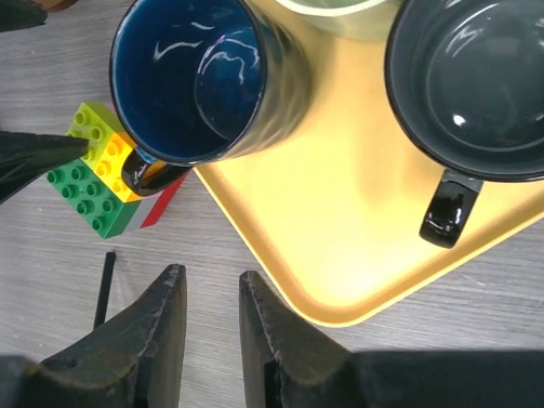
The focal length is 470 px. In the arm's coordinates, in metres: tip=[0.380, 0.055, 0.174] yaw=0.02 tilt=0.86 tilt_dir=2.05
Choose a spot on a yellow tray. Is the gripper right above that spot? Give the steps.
Yellow tray: at (322, 198)
Spot straight below the gripper: (332, 222)
Offset right in the image ≈ -0.006 m
Offset up in the image ≈ 0.014 m
Image right, in the arm's axes = (cos(yaw), sin(yaw)) = (cos(0.02), sin(0.02)) = (1.000, 0.020)
Image up, in the arm's axes = (-sin(yaw), cos(yaw)) = (-0.020, 1.000)
Move = offset right × image right + offset up × image up = -0.006 × (1.000, 0.020) + 0.014 × (-0.020, 1.000) = (-0.006, 0.014) m
Goal = tip + move = (0.380, 0.055) + (-0.006, 0.014) = (0.374, 0.069) m
Distance to move = √((-0.006)² + 0.014²) = 0.015 m
Lined up (within 0.02 m)? 0.015 < 0.02, so yes
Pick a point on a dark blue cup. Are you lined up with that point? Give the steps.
Dark blue cup: at (211, 79)
Spot straight below the gripper: (332, 222)
Offset right in the image ≈ -0.074 m
Offset up in the image ≈ 0.089 m
Image right, in the arm's axes = (cos(yaw), sin(yaw)) = (cos(0.02), sin(0.02)) = (1.000, 0.020)
Image up, in the arm's axes = (-sin(yaw), cos(yaw)) = (-0.020, 1.000)
Move = offset right × image right + offset up × image up = -0.074 × (1.000, 0.020) + 0.089 × (-0.020, 1.000) = (-0.076, 0.088) m
Goal = tip + move = (0.380, 0.055) + (-0.076, 0.088) = (0.304, 0.143) m
Distance to move = √((-0.076)² + 0.088²) = 0.116 m
Lined up (within 0.02 m)? 0.116 ≥ 0.02, so no
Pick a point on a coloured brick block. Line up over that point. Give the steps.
Coloured brick block: at (96, 123)
Spot straight below the gripper: (332, 222)
Offset right in the image ≈ -0.137 m
Offset up in the image ≈ 0.061 m
Image right, in the arm's axes = (cos(yaw), sin(yaw)) = (cos(0.02), sin(0.02)) = (1.000, 0.020)
Image up, in the arm's axes = (-sin(yaw), cos(yaw)) = (-0.020, 1.000)
Move = offset right × image right + offset up × image up = -0.137 × (1.000, 0.020) + 0.061 × (-0.020, 1.000) = (-0.138, 0.058) m
Goal = tip + move = (0.380, 0.055) + (-0.138, 0.058) = (0.242, 0.113) m
Distance to move = √((-0.138)² + 0.058²) = 0.150 m
Lined up before moving (within 0.02 m)? 0.150 ≥ 0.02, so no
